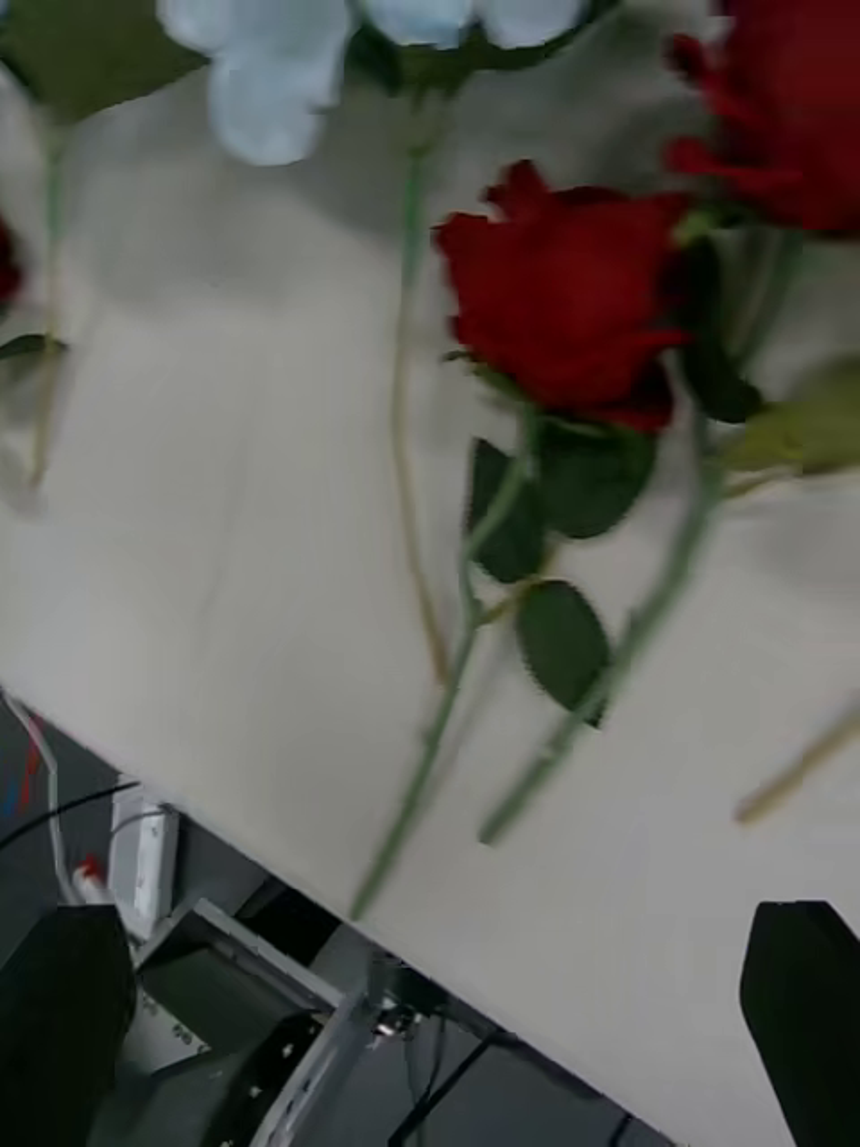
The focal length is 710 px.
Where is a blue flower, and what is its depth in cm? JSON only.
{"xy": [269, 81], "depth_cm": 20.2}
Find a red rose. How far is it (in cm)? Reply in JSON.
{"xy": [577, 300], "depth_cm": 19.5}
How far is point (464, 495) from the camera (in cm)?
28.5
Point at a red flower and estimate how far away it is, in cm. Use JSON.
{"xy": [787, 97], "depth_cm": 16.7}
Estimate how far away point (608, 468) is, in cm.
25.0
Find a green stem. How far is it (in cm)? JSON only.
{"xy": [473, 615], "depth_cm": 28.4}
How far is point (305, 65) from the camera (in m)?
0.195
